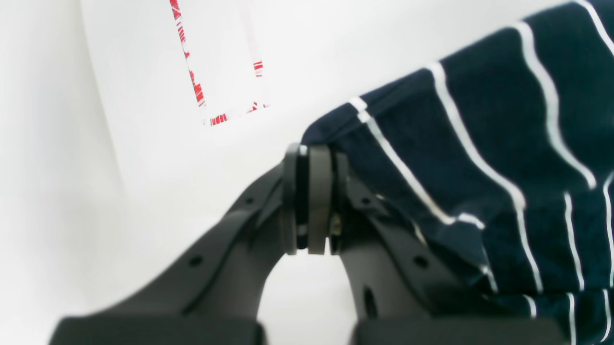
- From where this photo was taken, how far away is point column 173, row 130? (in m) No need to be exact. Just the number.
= 0.29
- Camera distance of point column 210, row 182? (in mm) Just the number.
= 279
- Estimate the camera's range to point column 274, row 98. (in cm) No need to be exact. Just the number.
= 24
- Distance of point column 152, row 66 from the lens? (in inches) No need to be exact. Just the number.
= 12
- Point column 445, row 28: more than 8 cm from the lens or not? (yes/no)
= Yes.
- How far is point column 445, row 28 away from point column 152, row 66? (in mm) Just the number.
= 300
